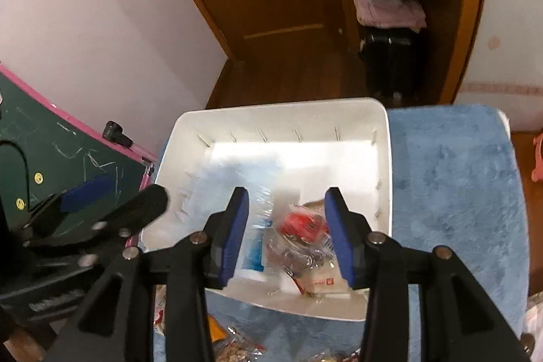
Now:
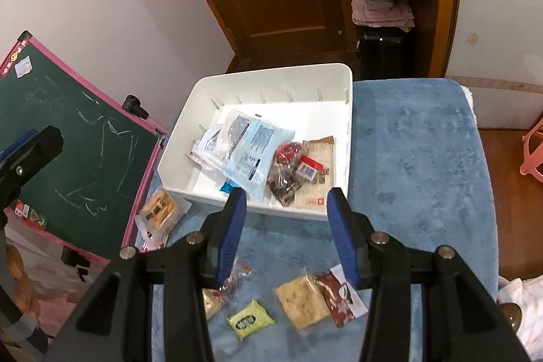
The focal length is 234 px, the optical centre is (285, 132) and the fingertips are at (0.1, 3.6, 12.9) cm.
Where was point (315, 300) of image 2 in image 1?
out of view
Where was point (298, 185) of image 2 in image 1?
[319, 264]
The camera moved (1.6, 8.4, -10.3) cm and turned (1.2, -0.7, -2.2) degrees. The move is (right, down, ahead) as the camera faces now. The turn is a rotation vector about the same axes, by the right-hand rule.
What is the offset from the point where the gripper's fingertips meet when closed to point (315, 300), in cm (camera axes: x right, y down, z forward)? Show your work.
Same point in image 1: out of view, so can't triangulate
Estimated depth ≈ 24.2 cm
Right of the camera ≈ 3.8 cm
Down from the camera ≈ 21.7 cm
From the fingertips = (right, down, depth) - fingertips = (3.8, 21.7, 24.2) - (0.1, 3.6, 12.9) = (3.7, 18.1, 11.3) cm
If I closed now, would that point be between the fingertips? no
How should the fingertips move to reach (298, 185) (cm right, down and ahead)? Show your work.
Same point in image 1: (319, 264)
Lens distortion: too large to triangulate
Estimated depth ≈ 34.8 cm
Right of the camera ≈ 2.0 cm
Down from the camera ≈ 8.1 cm
From the fingertips = (right, down, depth) - fingertips = (2.0, 8.1, 34.8) - (0.1, 3.6, 12.9) = (1.9, 4.5, 21.9) cm
If I closed now, would that point be between the fingertips? no
